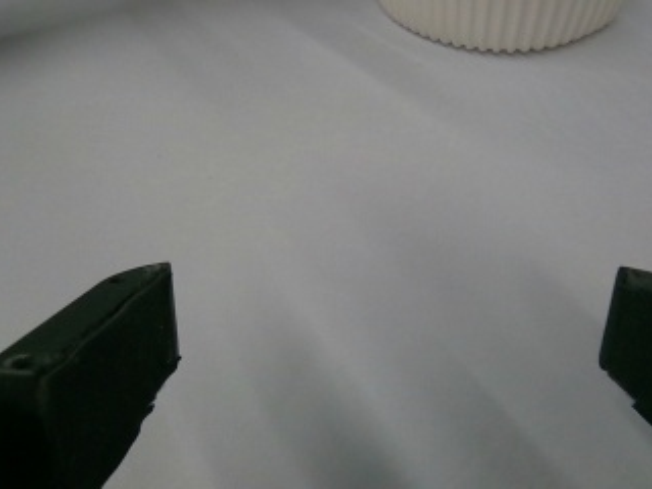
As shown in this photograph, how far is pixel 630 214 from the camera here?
15.5 centimetres

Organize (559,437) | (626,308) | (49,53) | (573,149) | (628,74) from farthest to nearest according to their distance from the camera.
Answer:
(49,53), (628,74), (573,149), (559,437), (626,308)

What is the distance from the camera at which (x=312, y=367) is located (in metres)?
0.139

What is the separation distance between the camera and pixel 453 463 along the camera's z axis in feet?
0.378

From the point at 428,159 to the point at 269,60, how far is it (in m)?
0.128

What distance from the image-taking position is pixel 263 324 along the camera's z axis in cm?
15.1

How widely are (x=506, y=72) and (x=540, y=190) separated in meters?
0.084

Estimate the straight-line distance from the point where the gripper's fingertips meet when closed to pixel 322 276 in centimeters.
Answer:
5.0

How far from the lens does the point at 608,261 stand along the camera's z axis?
145 millimetres

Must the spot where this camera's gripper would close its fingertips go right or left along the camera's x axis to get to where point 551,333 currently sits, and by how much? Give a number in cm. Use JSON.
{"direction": "right", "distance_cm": 5.6}

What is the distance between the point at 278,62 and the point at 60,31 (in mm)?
186

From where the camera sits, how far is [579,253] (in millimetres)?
148

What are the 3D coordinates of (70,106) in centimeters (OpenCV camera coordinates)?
(-14.8, -8.0, 26.1)

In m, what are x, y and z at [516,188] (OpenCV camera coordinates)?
(0.075, -0.022, 0.171)

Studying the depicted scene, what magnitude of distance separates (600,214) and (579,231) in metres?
0.011

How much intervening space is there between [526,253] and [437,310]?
0.128ft

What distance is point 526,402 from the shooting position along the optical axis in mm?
122

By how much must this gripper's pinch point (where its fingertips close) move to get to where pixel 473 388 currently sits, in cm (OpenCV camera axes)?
(2.9, 3.5, 1.5)

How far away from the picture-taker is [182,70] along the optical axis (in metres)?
0.269

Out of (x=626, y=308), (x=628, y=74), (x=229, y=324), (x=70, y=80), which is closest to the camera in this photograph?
(x=626, y=308)

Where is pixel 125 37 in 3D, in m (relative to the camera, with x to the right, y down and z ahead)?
(-0.137, -0.142, 0.308)

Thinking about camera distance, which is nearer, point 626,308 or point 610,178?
point 626,308

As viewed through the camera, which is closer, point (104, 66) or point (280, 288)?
point (280, 288)

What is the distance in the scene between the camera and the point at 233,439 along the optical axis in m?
0.129

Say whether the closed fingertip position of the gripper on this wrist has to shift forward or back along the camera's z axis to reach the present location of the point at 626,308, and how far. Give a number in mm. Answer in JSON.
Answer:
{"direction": "back", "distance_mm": 32}

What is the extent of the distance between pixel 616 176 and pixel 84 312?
183mm

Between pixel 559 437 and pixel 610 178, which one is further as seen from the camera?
pixel 610 178
